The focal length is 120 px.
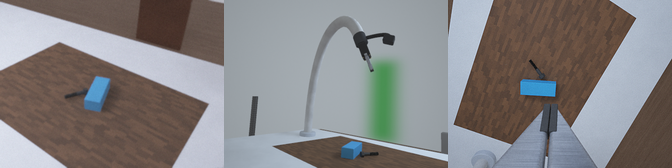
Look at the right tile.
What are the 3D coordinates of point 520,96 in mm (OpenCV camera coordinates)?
(-143, 45, 431)

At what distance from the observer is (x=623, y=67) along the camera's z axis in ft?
1.397

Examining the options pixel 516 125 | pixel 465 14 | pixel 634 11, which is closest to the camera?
pixel 465 14

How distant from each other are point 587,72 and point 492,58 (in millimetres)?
325

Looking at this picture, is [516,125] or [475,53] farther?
[516,125]

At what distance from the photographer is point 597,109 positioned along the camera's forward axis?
46.6 cm

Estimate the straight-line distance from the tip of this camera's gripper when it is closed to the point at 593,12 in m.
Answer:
0.377

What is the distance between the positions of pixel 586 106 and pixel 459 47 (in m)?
0.475

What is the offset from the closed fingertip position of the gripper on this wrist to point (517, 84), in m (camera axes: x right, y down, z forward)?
(-0.143, -0.022, 0.309)

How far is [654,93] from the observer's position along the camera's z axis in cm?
147.1

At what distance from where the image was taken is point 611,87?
443mm

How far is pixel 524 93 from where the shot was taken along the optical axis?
0.390m

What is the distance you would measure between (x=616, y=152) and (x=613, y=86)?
5.555 ft

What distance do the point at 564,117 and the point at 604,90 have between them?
18.4cm

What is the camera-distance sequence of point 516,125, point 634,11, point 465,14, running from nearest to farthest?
point 465,14 < point 634,11 < point 516,125

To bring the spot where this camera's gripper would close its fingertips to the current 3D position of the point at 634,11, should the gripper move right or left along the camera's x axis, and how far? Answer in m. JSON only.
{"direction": "right", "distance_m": 0.245}

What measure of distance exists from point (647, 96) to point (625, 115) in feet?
0.366

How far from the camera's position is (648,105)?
59.44 inches

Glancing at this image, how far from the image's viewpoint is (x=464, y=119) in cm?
44.2

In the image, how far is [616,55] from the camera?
0.412 meters

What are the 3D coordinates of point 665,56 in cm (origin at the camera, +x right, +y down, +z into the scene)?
(37.8, -10.0, 42.3)

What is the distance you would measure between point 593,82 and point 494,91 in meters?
0.357

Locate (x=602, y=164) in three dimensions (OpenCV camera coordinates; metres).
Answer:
(0.198, 0.372, 0.546)

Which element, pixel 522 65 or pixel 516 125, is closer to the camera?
pixel 522 65

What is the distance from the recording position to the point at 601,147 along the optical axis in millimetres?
518

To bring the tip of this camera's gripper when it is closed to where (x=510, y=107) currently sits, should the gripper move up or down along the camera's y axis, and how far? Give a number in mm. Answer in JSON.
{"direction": "down", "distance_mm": 65}
